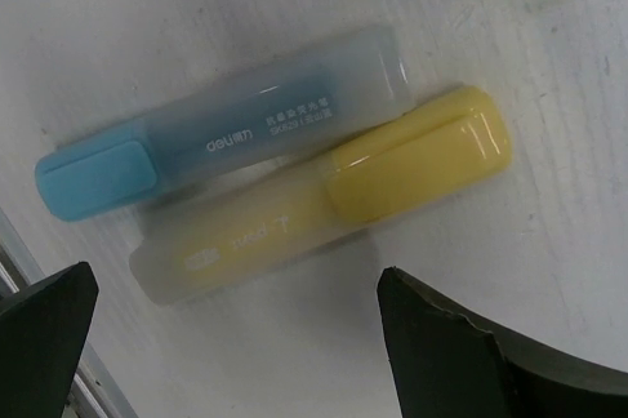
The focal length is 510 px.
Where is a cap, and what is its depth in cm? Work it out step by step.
Location: (106, 172)
Opposite edges: (85, 139), (107, 209)
Apparent span = √((107 - 85)² + (209 - 139)²) = 73 px
Physical span ≈ 2.2 cm
Distance from the camera = focal length × physical span / apparent span = 510 × 2.2 / 73 = 15.4 cm
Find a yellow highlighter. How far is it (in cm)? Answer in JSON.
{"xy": [450, 143], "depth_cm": 12.0}
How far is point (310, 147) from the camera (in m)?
0.143
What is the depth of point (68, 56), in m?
0.154
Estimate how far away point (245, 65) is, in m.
0.141
